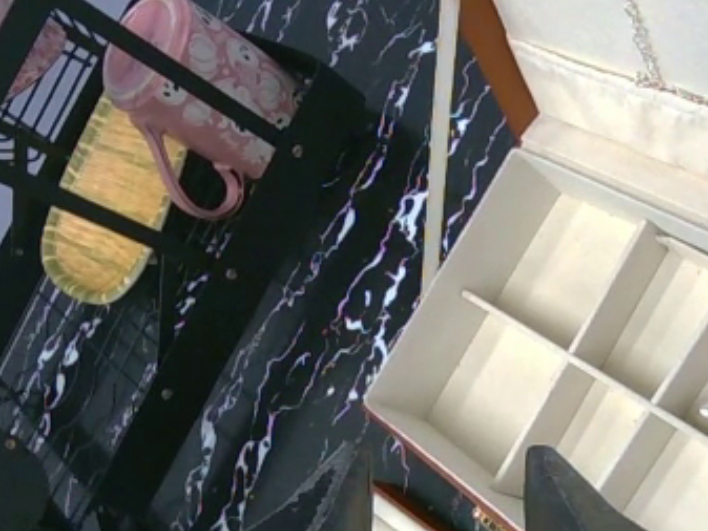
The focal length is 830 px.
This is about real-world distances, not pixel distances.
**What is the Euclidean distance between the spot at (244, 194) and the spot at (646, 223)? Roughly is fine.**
335mm

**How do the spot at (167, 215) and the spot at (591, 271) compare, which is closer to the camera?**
The spot at (591, 271)

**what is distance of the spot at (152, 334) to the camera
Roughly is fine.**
709mm

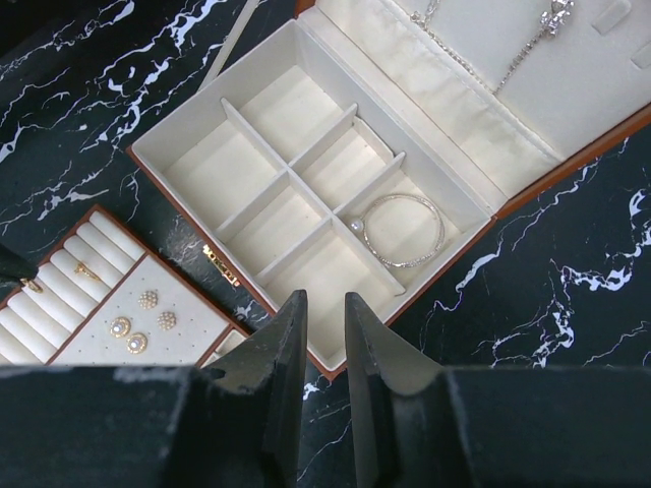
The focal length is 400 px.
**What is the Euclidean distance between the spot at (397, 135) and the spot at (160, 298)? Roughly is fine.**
230mm

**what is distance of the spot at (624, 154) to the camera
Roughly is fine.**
374mm

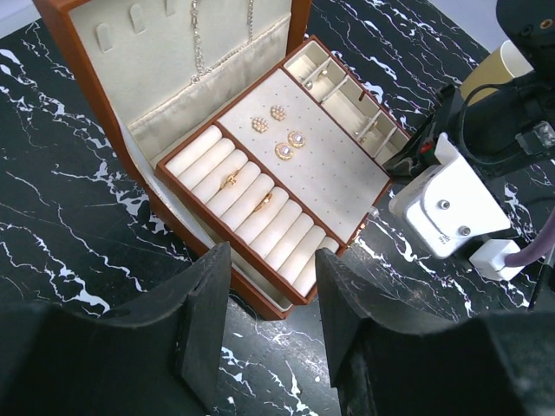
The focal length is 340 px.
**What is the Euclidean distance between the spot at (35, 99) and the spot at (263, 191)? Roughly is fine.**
286mm

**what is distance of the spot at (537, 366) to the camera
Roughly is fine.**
31mm

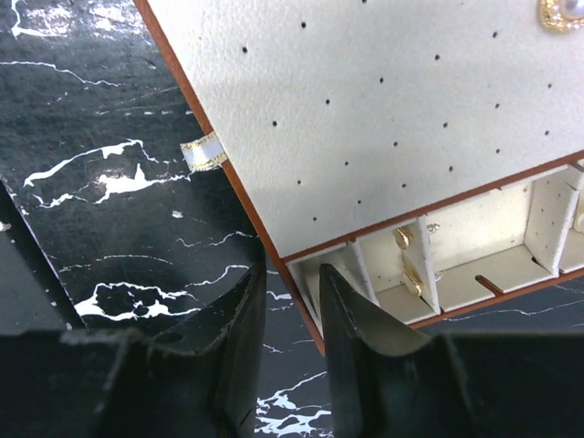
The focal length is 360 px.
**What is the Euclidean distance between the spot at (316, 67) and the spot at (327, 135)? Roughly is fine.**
18mm

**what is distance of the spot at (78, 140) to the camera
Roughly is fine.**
113mm

